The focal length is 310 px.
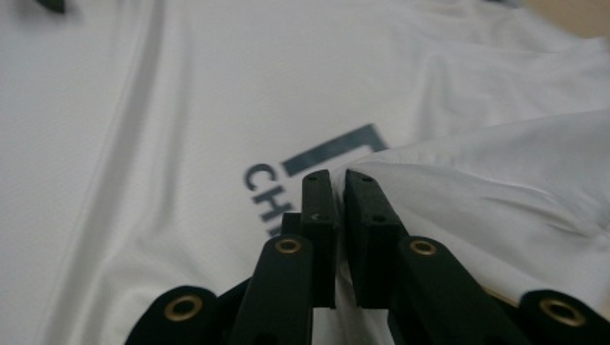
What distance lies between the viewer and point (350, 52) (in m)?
0.20

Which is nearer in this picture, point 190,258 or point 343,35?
point 190,258

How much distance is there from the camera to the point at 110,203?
156 mm

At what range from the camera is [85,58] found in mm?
199

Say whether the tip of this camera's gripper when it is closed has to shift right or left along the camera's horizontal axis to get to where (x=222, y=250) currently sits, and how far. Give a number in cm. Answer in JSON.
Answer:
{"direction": "left", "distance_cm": 4.8}

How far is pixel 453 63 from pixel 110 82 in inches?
8.49

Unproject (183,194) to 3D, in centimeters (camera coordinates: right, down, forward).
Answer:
(-6.2, 1.1, 16.1)

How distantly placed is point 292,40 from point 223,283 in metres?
0.16

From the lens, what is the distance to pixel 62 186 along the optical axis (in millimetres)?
160

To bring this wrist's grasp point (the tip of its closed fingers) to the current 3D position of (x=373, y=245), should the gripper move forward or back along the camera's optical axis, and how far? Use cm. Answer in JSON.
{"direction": "back", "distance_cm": 3.4}

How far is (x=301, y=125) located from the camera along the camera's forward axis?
180mm

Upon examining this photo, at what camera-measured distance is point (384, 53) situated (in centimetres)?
20.3

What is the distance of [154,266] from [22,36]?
0.636ft

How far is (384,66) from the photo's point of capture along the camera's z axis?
0.651 feet

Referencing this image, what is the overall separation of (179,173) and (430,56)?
0.17 metres

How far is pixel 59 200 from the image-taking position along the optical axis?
0.16m

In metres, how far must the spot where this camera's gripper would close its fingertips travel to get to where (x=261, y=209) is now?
0.06

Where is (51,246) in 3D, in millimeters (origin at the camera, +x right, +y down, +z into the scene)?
(-121, 35, 149)

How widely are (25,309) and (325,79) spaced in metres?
0.19

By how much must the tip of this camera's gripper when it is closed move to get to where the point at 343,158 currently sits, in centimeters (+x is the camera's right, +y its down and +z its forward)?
(1.3, -1.6, 6.0)

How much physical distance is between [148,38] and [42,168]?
0.343 ft

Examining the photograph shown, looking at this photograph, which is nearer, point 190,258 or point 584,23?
point 190,258

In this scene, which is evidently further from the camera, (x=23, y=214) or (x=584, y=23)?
(x=584, y=23)

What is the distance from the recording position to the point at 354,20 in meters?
0.22

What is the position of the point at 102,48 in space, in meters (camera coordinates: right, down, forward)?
(-0.132, -0.082, 0.203)
